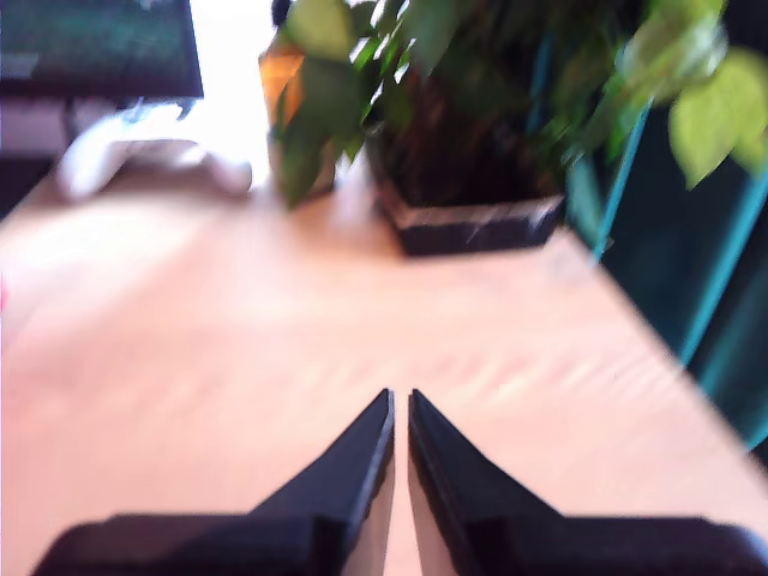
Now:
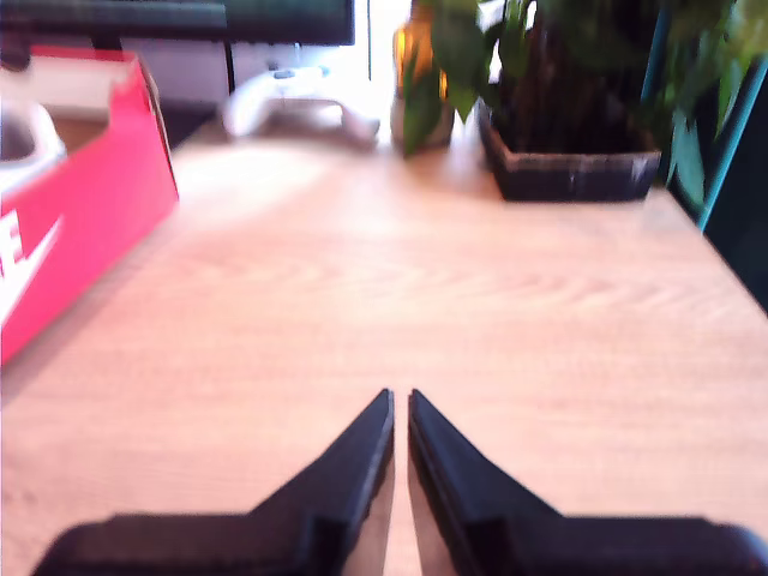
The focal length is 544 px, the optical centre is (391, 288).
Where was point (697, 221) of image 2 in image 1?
[594, 249]
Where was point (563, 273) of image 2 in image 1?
[478, 348]
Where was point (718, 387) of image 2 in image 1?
[654, 481]
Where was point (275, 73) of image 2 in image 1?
[123, 115]
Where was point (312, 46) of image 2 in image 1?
[157, 98]
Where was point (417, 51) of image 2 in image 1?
[288, 87]
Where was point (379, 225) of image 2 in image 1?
[266, 304]
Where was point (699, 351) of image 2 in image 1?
[628, 435]
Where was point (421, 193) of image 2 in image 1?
[312, 255]
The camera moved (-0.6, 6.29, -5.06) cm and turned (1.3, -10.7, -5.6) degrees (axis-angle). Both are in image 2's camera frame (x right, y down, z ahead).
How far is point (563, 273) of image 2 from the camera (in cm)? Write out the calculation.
In image 1: (478, 348)
Lens distortion: small
With the camera's turn undone = (478, 348) rotated by (-1.3, 10.7, 5.6) degrees = (580, 378)
Shift in y = 378 - 273 = 105 px
Pixels from centre = 378 - 288 = 90 px
Depth = (focal length × move down - pixels from centre × move ahead) / shift = (544 × 6.29 - 90 × (-5.06)) / 105 = (3421.76 - (-455.4)) / 105 = 3877.16 / 105 = 36.9 cm
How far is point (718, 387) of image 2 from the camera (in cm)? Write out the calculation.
In image 1: (654, 481)
Lens distortion: small
With the camera's turn undone = (654, 481) rotated by (-1.3, 10.7, 5.6) degrees = (772, 552)
Shift in y = 552 - 387 = 165 px
Pixels from centre = 552 - 288 = 264 px
Depth = (focal length × move down - pixels from centre × move ahead) / shift = (544 × 6.29 - 264 × (-5.06)) / 165 = (3421.76 - (-1335.84)) / 165 = 4757.6 / 165 = 28.8 cm
